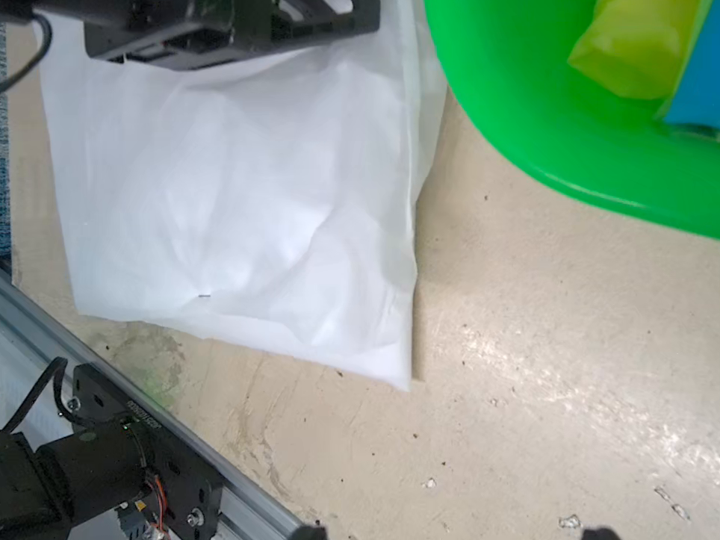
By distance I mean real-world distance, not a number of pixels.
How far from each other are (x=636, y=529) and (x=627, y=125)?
0.588 ft

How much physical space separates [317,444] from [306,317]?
81 millimetres

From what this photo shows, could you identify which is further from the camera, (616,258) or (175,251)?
(175,251)

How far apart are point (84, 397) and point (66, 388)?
5.0 cm

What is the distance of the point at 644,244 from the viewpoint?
191 mm

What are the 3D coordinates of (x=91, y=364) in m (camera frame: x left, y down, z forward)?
(0.240, 0.082, 0.519)

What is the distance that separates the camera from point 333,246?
11.80 inches

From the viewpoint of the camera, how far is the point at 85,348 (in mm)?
522

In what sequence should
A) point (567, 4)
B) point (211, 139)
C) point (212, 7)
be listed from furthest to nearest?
point (211, 139)
point (212, 7)
point (567, 4)

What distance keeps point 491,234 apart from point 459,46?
119mm

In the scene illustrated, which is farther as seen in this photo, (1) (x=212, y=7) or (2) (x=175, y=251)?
(2) (x=175, y=251)

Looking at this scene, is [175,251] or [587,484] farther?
[175,251]

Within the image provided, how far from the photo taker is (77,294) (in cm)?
50.4

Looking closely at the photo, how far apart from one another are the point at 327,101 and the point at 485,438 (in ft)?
0.610

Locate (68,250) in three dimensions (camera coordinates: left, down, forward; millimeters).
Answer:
(250, -16, 503)

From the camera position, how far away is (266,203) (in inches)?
12.64

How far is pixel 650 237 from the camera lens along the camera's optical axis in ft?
0.619

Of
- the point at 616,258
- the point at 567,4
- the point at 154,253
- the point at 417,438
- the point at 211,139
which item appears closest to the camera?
the point at 567,4

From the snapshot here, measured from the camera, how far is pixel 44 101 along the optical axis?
503mm

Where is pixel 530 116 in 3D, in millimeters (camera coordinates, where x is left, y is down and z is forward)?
(-43, -36, 121)

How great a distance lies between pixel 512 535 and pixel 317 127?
228mm

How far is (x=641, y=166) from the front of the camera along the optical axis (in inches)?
4.08

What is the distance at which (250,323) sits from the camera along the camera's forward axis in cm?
35.7
